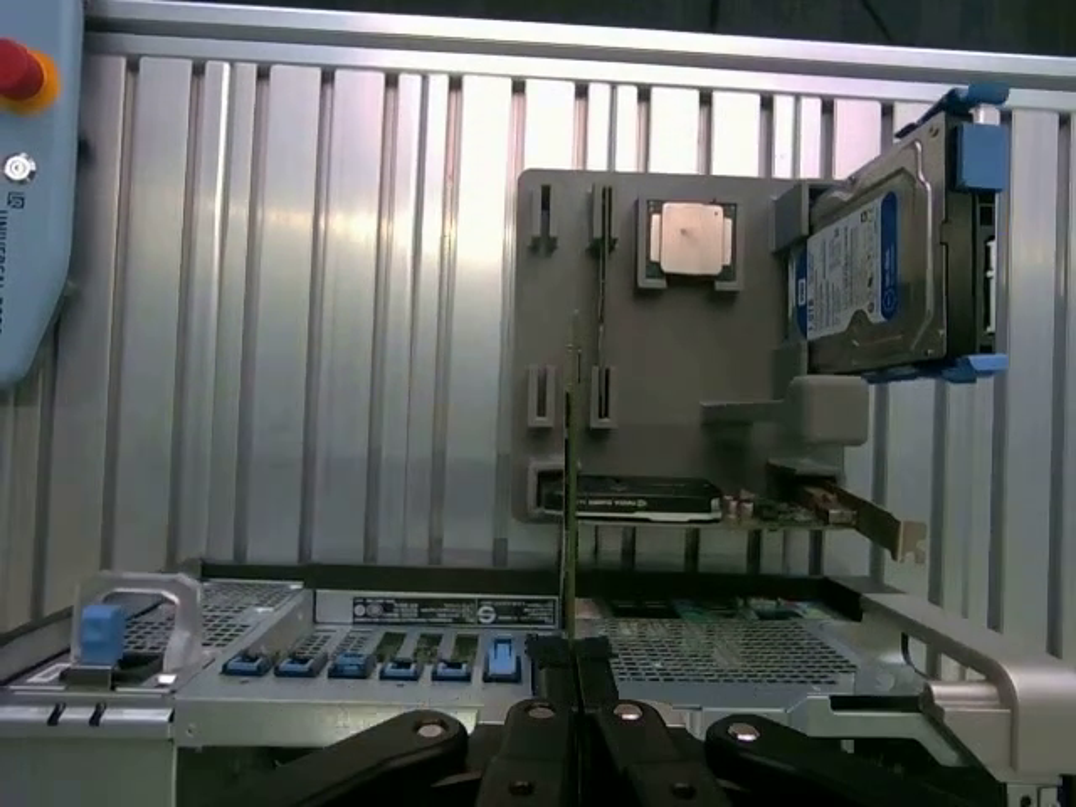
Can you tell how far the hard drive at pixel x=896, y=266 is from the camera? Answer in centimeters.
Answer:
29.4cm
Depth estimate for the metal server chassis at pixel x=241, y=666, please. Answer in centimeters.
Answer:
25.8cm
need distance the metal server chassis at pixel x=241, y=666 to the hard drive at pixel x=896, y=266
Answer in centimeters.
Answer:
32.4cm
